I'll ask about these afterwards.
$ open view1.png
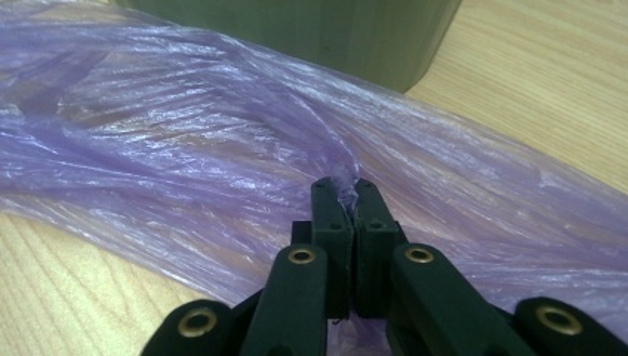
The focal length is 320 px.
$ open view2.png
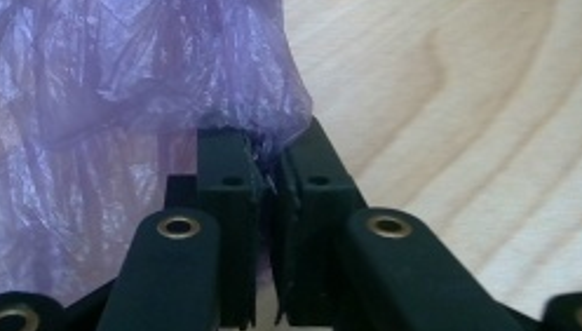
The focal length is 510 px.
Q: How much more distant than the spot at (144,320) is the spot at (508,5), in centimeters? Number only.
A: 9.8
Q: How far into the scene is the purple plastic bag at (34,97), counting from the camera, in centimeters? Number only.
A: 9.7
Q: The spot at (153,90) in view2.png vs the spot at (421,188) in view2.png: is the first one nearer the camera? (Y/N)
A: Y
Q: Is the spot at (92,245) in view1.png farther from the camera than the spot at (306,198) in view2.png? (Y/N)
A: Y
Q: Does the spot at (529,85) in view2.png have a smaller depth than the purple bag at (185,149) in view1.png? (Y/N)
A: N
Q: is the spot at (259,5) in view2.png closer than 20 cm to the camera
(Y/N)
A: Y
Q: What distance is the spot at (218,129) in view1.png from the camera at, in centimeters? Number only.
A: 12.1
